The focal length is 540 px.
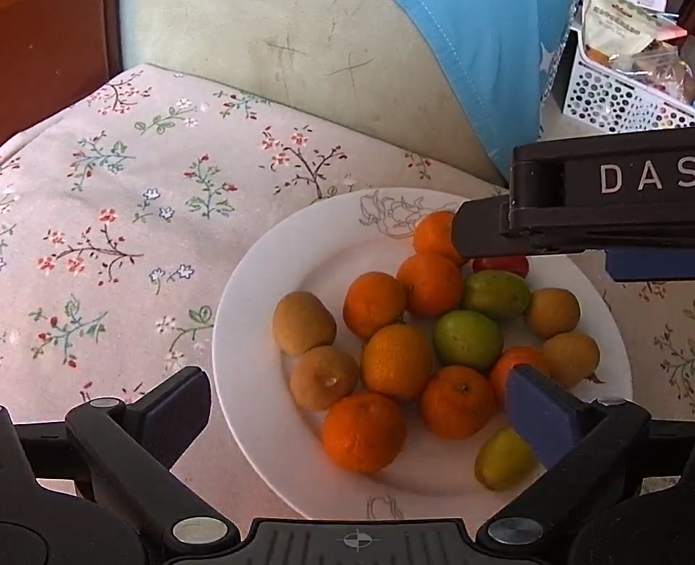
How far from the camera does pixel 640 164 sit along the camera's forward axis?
93 millimetres

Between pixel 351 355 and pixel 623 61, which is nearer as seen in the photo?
pixel 351 355

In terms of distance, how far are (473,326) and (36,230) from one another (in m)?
0.242

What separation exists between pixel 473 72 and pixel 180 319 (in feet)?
0.695

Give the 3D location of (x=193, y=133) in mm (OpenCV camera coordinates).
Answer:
(-103, -98, 339)

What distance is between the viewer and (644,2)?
1.088m

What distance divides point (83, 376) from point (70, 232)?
0.093 meters

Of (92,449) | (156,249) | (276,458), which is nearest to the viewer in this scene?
(92,449)

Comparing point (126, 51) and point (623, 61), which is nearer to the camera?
point (126, 51)

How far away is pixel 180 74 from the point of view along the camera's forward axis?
37.5 centimetres

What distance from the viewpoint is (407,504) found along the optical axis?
0.659 feet

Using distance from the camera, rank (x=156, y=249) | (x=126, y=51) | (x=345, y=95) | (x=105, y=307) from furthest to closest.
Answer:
1. (x=126, y=51)
2. (x=345, y=95)
3. (x=156, y=249)
4. (x=105, y=307)

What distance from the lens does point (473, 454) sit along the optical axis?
222mm

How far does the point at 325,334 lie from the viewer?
0.763 ft

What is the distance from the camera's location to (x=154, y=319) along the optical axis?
0.251 m

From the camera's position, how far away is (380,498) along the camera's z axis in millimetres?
201

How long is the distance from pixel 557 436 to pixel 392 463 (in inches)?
4.68

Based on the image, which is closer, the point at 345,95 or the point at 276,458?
the point at 276,458

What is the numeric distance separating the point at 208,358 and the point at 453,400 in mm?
111

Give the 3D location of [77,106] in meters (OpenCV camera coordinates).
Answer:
(-0.200, -0.126, 0.346)

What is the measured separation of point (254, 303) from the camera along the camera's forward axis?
0.250 meters

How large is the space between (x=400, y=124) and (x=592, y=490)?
0.991ft

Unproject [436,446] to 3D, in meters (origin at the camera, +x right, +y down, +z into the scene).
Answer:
(0.038, 0.071, 0.223)
